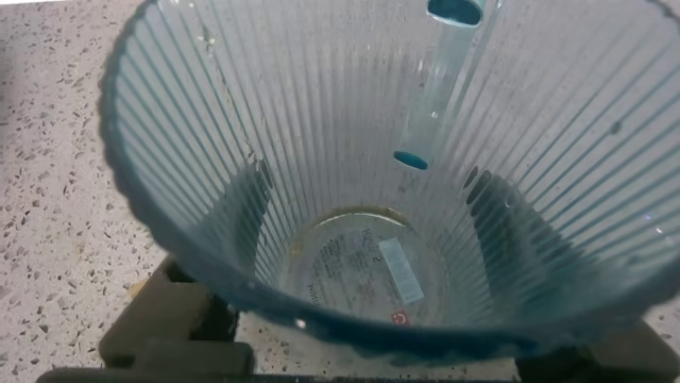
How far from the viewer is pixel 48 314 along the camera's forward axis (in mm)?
143

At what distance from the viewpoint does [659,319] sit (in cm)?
13.7

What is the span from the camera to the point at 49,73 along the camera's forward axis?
190 millimetres

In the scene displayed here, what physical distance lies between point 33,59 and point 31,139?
0.182 ft

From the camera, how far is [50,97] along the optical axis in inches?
7.25

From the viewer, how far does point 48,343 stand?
0.14 metres

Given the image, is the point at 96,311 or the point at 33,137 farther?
the point at 33,137

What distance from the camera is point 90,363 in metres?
0.14

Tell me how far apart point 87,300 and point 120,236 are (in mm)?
29

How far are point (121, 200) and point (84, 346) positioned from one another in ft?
0.21

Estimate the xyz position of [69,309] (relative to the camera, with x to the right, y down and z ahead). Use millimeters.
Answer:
(-113, 48, 143)

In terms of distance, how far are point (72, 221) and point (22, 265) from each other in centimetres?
2.6

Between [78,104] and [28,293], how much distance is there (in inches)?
3.82

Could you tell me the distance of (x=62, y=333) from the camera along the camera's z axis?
140mm

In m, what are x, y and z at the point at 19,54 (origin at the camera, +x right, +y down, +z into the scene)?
(-0.182, -0.080, 0.195)

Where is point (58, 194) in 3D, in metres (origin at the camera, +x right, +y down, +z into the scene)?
(-0.133, -0.001, 0.163)

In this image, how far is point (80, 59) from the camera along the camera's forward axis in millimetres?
193

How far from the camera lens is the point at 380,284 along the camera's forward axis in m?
0.14

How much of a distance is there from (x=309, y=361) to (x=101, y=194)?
12.4 cm

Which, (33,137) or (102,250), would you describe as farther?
(33,137)
